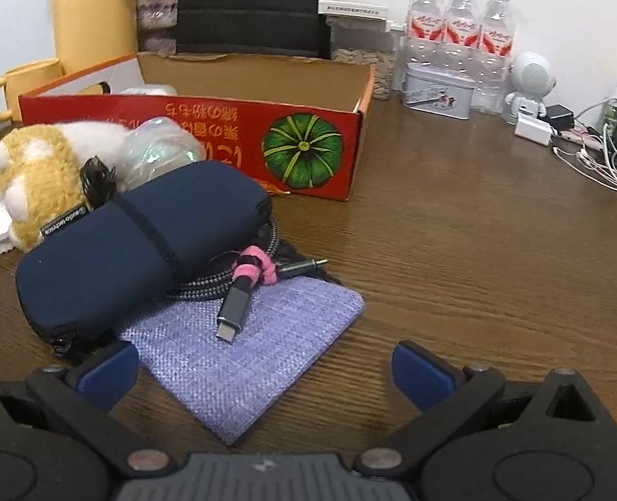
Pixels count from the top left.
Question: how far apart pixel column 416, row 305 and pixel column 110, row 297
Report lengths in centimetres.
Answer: 16 centimetres

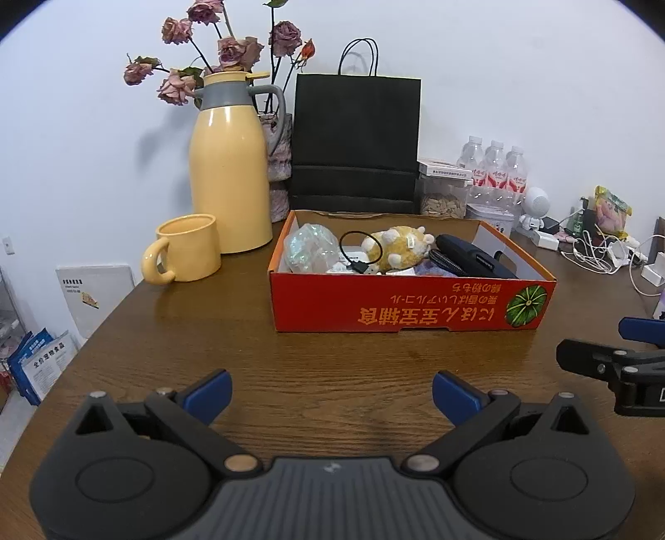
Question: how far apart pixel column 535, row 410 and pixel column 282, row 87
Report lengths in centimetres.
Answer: 75 centimetres

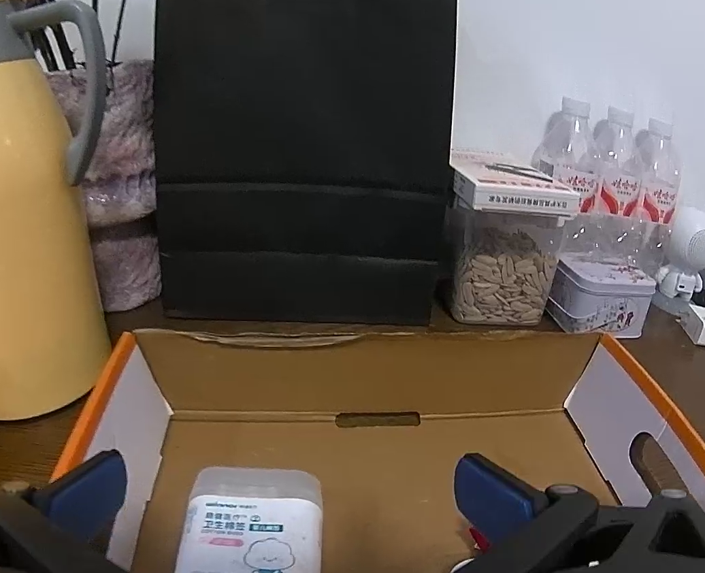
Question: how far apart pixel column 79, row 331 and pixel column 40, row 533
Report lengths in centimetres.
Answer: 31 centimetres

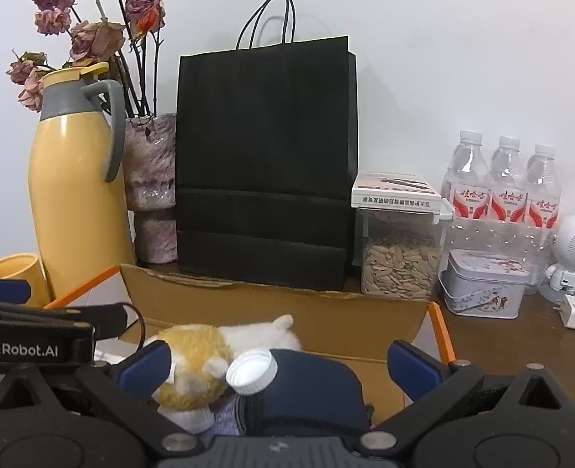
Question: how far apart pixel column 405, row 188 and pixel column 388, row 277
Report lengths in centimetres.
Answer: 12 centimetres

